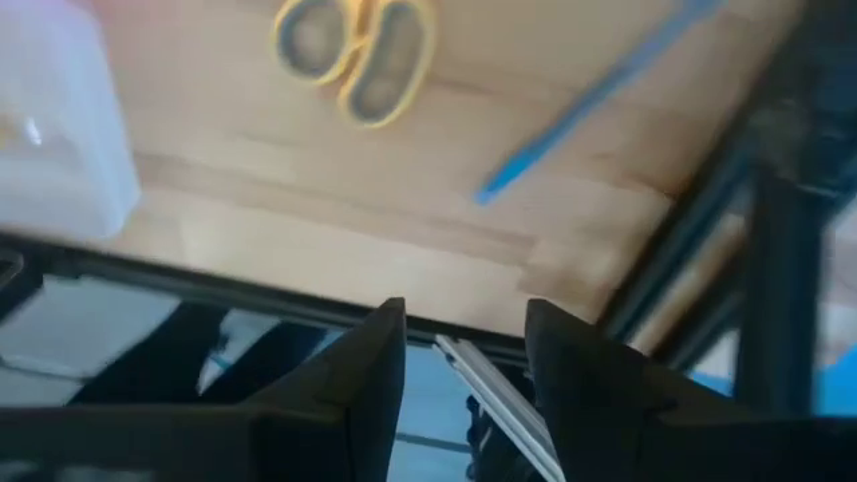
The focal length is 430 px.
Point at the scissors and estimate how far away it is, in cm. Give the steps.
Pixel: (362, 32)
Edge pixels: (281, 63), (429, 63)
Size in the image = 429 - 281 = 148 px
Real size ~ 7.5 cm
Depth = focal length * real size / size in the image = 430 * 7.5 / 148 = 21.8 cm
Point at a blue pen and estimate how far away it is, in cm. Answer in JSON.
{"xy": [683, 22], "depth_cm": 18.8}
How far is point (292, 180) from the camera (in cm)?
26.2
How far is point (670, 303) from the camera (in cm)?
26.8
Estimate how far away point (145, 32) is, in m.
0.22
